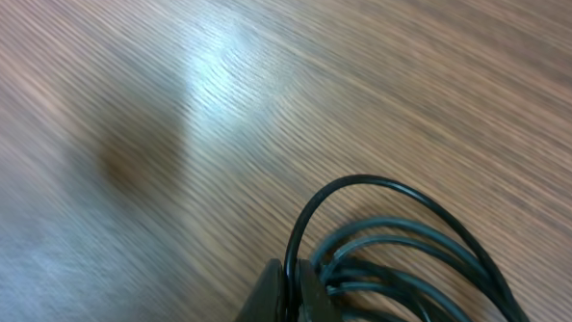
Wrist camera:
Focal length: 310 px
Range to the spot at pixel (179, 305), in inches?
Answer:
5.2 inches.
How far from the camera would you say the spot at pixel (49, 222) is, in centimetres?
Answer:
14.9 centimetres.
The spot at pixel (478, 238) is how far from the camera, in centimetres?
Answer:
12.0 centimetres.
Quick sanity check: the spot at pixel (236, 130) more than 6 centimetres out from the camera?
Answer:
Yes.
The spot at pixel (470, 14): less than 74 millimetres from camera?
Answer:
No.
